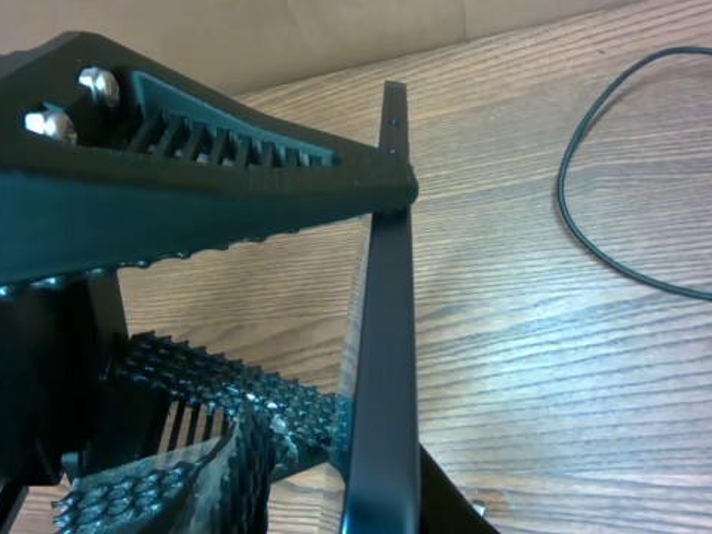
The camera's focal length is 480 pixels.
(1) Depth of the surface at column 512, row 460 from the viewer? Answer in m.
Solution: It's roughly 0.331m from the lens.
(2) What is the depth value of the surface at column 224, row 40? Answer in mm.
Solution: Somewhere near 445mm.
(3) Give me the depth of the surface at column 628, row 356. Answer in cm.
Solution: Approximately 33.2cm.
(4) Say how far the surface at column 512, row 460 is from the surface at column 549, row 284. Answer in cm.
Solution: Looks like 12.8cm.
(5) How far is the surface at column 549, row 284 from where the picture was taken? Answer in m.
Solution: 0.361m or so.
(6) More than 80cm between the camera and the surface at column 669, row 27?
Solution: No
